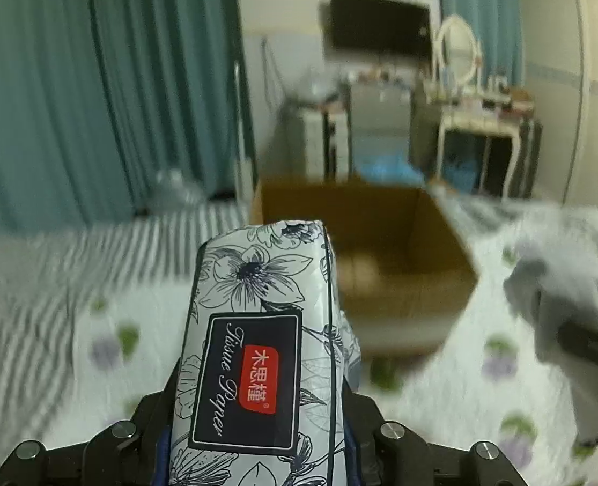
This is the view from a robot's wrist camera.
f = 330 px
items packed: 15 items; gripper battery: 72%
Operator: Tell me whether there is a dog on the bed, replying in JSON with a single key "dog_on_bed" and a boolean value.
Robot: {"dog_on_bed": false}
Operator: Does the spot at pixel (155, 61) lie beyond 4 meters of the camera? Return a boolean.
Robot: false
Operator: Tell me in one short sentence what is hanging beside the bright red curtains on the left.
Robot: The curtains on the left are teal, not red, and a dark screen is on the wall to their right.
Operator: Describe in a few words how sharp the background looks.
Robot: Blurry and soft
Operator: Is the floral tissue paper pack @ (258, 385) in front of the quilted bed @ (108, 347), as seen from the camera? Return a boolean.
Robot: true
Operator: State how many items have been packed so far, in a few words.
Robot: 15 items
